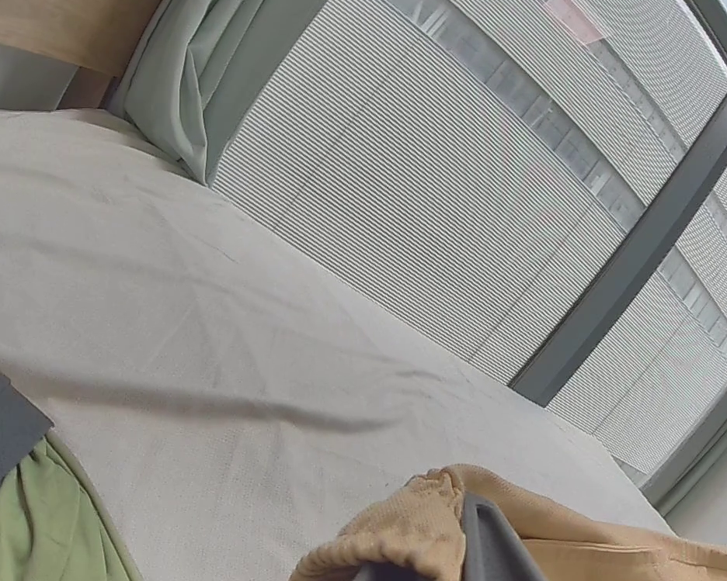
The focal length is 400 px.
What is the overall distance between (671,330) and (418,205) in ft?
3.824

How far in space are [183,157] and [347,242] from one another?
1.594 feet

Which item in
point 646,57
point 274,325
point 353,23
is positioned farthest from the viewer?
point 646,57

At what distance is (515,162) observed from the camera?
1.145 meters

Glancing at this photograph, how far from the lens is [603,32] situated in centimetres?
102.7

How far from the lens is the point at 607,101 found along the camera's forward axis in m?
1.109

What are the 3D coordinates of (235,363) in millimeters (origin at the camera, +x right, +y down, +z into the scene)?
(-145, 81, 449)

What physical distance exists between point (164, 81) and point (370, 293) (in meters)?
0.775

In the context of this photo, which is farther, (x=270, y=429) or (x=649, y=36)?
(x=649, y=36)

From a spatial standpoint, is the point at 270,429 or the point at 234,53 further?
the point at 234,53

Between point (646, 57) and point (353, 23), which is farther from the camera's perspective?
point (646, 57)

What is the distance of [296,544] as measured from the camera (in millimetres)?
288

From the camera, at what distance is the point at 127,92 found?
0.841 m

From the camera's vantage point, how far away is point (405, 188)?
3.698ft

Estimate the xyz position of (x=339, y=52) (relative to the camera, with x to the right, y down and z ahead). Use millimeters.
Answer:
(-82, -624, 978)

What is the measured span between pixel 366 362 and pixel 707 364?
1.714 m

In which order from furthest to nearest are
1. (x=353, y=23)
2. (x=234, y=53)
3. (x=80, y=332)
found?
(x=353, y=23) → (x=234, y=53) → (x=80, y=332)

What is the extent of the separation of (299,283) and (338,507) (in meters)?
0.538

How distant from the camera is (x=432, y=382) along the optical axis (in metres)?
0.821

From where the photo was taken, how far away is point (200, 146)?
90.2 cm

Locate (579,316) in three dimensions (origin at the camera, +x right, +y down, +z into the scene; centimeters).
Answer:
(77.8, 9.4, 132.1)

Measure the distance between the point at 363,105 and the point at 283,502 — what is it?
0.983m

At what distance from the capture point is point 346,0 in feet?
3.061
